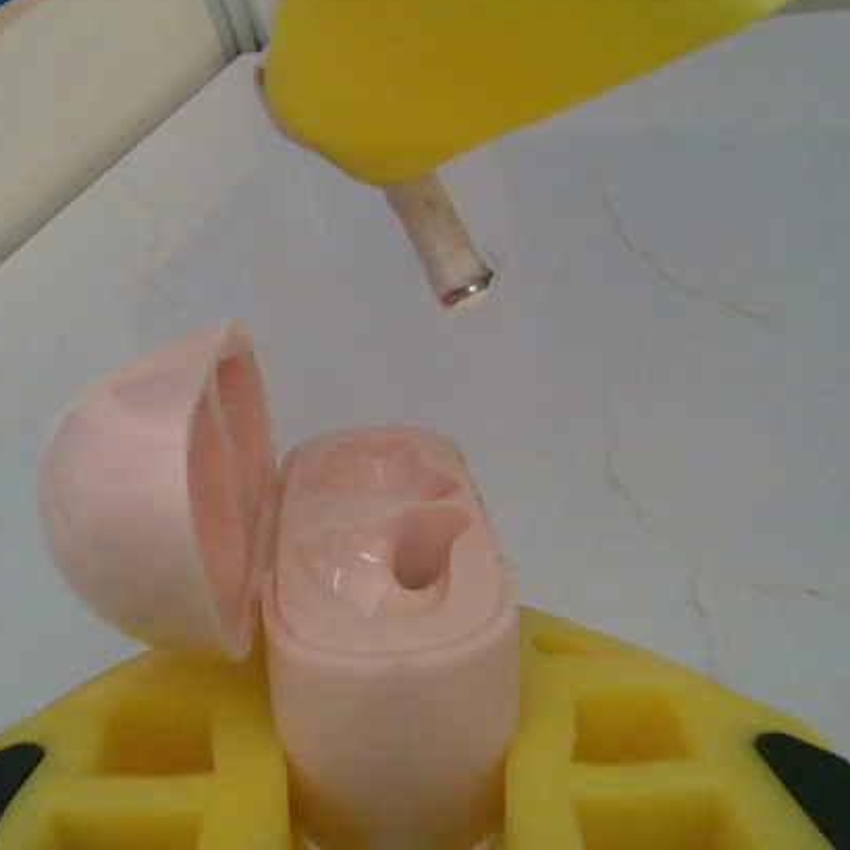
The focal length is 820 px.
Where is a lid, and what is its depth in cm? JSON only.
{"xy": [154, 497], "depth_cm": 5.6}
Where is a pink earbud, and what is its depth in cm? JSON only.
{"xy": [443, 244], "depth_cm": 8.0}
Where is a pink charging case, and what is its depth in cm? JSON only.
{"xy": [389, 634], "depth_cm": 5.9}
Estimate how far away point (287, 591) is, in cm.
6.4
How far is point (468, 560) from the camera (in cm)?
6.8
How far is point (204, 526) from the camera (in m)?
0.061
